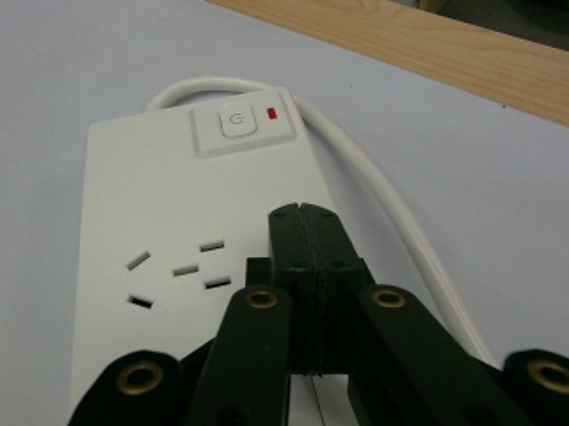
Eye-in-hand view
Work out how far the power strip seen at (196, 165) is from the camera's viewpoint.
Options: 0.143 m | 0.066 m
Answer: 0.143 m
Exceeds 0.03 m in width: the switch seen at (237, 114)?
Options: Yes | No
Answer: No
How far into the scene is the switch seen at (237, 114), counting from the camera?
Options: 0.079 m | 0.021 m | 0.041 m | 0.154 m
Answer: 0.154 m
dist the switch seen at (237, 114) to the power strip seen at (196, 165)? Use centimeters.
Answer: 2.8 cm
